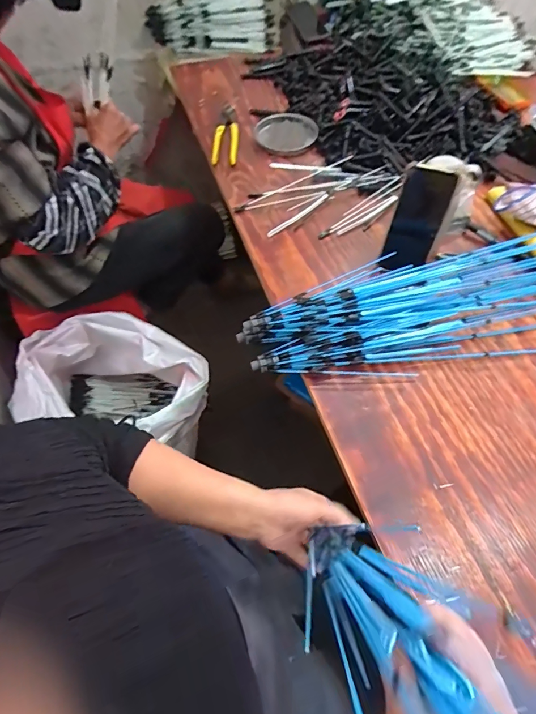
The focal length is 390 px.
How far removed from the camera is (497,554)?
1.486 feet

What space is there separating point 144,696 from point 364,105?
99.7cm

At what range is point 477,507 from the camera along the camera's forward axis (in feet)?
1.559

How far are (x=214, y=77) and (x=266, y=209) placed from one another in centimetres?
47.1

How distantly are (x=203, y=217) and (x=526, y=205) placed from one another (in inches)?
25.43

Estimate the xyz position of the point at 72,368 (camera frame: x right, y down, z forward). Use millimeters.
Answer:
(-545, 33, 1090)

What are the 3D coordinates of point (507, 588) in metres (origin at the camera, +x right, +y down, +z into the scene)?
(0.266, 0.257, 0.435)

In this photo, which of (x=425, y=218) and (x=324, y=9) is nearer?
(x=425, y=218)

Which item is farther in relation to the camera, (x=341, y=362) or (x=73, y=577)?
(x=341, y=362)

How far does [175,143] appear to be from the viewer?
1358 mm

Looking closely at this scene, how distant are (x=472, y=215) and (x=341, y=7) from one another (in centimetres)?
93.6

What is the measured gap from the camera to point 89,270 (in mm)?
872

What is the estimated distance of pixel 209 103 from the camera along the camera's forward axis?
89.0 cm

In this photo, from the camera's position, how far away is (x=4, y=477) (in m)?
0.221

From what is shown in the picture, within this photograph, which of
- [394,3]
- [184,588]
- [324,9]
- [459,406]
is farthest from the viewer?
[324,9]

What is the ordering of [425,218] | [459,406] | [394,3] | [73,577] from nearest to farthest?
[73,577] → [459,406] → [425,218] → [394,3]

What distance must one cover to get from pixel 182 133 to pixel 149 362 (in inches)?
34.03

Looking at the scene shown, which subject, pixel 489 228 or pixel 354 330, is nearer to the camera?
pixel 354 330

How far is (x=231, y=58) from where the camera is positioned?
104.0 cm

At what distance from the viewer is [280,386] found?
1.256 metres

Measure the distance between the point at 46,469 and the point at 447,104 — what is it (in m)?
0.949

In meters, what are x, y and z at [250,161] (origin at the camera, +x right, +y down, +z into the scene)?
(-0.037, -0.398, 0.812)

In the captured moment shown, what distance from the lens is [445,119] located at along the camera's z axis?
804mm
